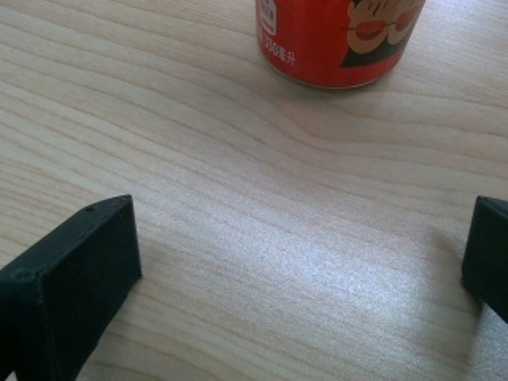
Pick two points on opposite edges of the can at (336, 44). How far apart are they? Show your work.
Actual size ≈ 5.1 cm
Opposite edges: (257, 44), (405, 44)
Apparent size = 405 − 257 = 148 px
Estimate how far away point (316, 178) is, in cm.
11.1
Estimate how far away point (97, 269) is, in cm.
7.0
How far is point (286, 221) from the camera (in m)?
0.105
